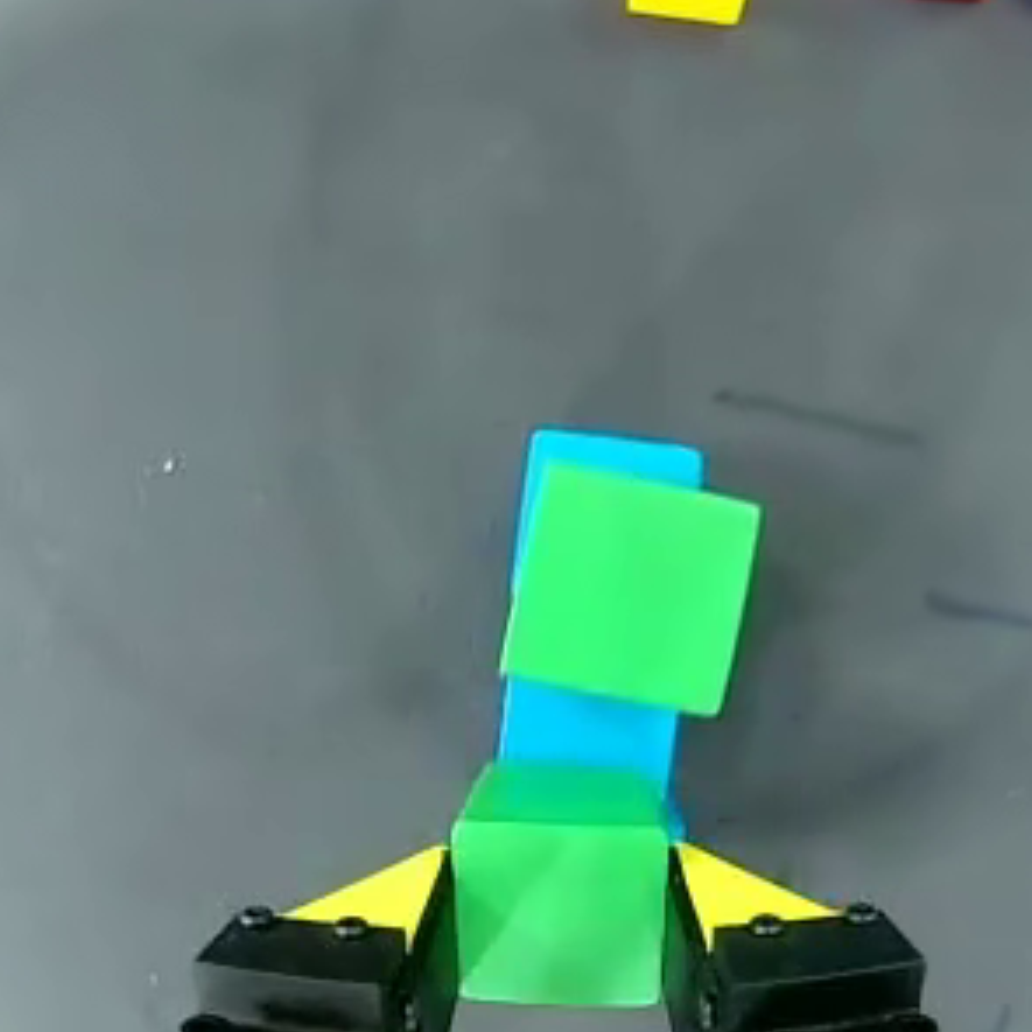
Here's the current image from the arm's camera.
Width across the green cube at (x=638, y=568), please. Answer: 2.9 cm.
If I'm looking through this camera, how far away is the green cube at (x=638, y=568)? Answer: 9.6 cm.
